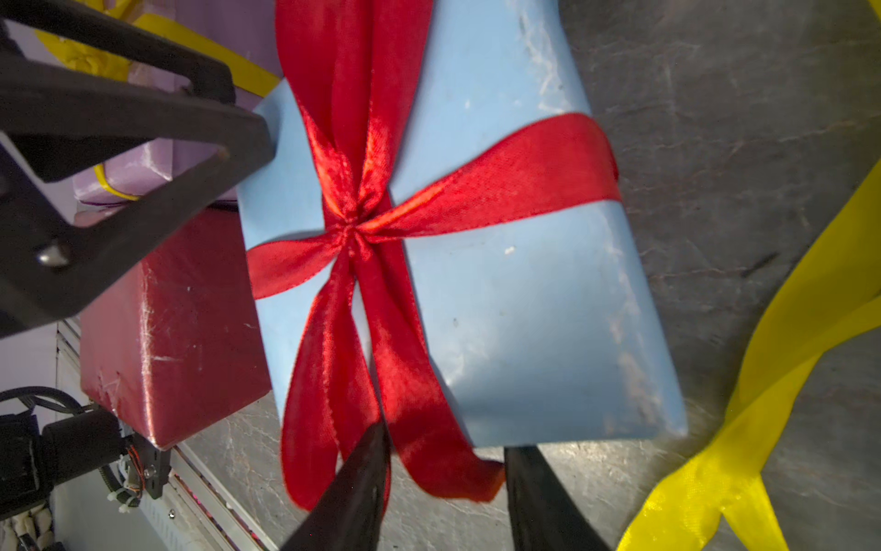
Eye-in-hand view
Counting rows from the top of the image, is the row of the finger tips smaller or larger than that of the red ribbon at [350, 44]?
larger
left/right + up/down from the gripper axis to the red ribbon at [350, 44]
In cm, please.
2.6 cm left, 10.1 cm up
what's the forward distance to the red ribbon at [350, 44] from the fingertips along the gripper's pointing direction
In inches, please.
about 1.5 in
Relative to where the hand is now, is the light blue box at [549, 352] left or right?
right
